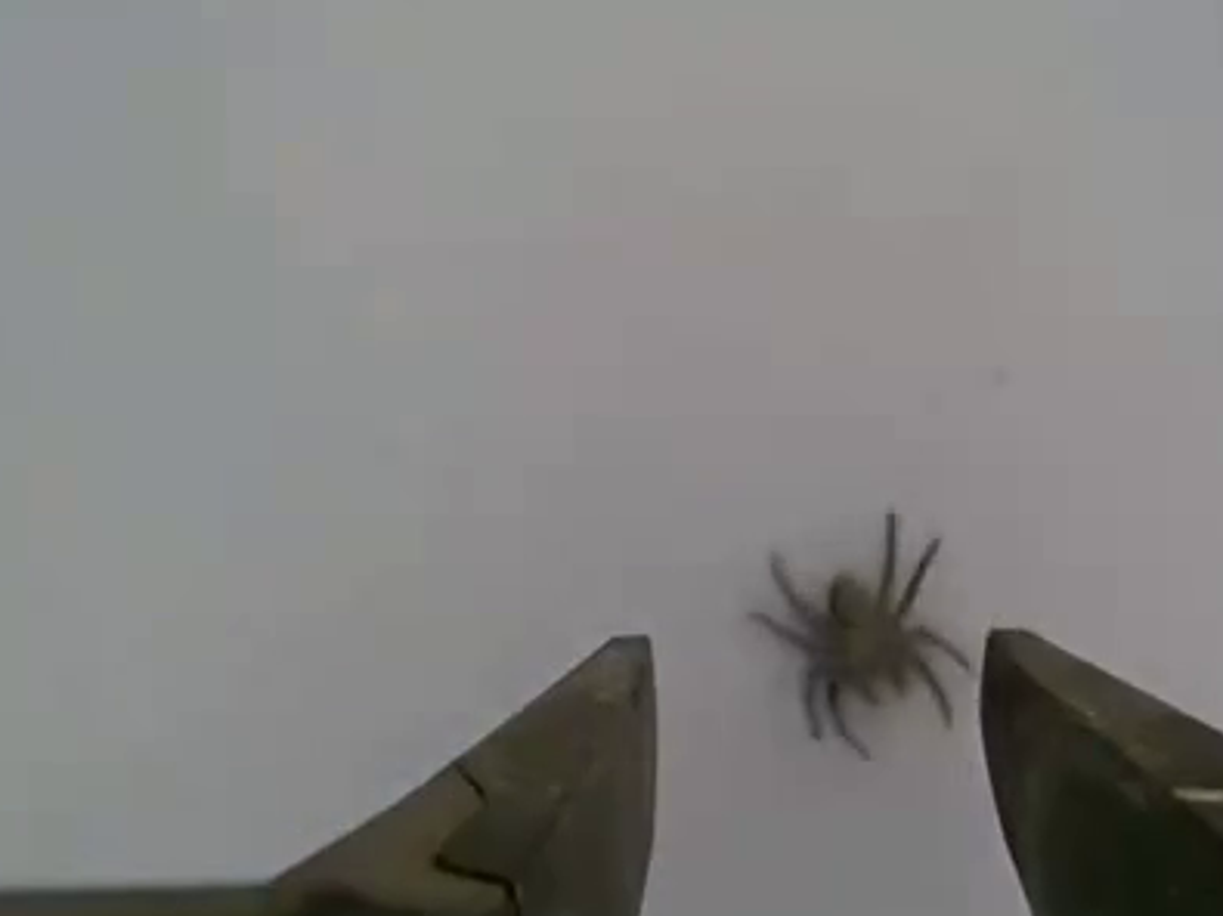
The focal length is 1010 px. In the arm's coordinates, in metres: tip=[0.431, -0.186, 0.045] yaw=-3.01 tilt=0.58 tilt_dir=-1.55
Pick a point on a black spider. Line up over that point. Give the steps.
Black spider: at (853, 642)
Where the gripper would land: (765, 708)
Gap right in the image ≈ 0.014 m
Gap up in the image ≈ 0.011 m
Image right, in the arm's axes = (cos(yaw), sin(yaw)) = (cos(-3.01), sin(-3.01)) = (-0.991, -0.131)
Image up, in the arm's axes = (-sin(yaw), cos(yaw)) = (0.131, -0.991)
Move = gap right × image right + gap up × image up = 0.014 × (-0.991, -0.131) + 0.011 × (0.131, -0.991) = (-0.012, -0.013) m
Goal = tip + move = (0.431, -0.186) + (-0.012, -0.013) = (0.419, -0.199) m
Length of the move = √((-0.012)² + (-0.013)²) = 0.018 m
Lined up before the move (within 0.02 m)? 0.018 < 0.02, so yes
